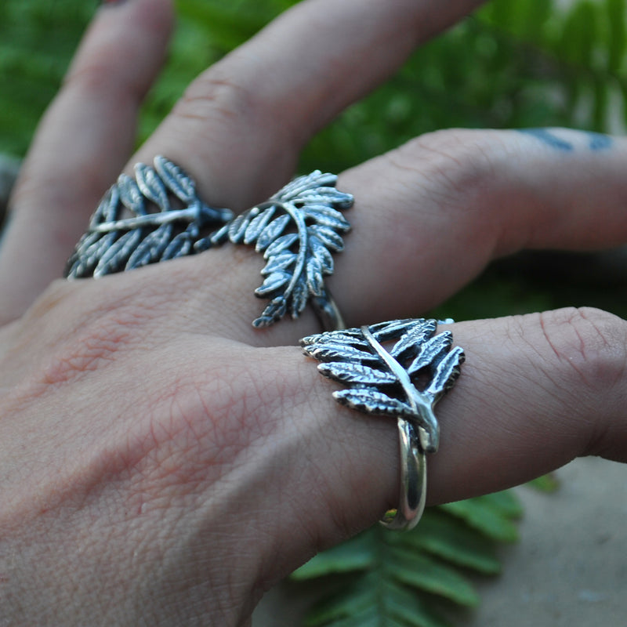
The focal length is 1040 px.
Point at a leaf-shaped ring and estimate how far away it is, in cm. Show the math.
Pixel: (394, 390)
Edge pixels: (375, 324), (419, 519)
Apparent size = √((419 − 375)² + (519 − 324)²) = 200 px
Physical size ≈ 2.1 cm
Distance from the camera = focal length × physical size ÷ apparent size = 1040 × 2.1 ÷ 200 = 10.9 cm
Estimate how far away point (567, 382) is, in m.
0.110
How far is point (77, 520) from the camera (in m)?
0.108
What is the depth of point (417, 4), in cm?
15.1
